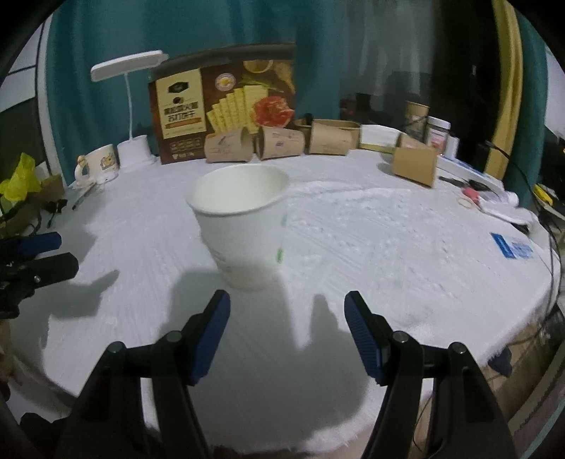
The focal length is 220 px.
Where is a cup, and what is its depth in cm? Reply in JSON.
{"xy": [244, 230], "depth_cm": 12.6}
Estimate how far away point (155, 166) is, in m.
0.45
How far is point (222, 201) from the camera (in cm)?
16.6
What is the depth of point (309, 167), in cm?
38.7
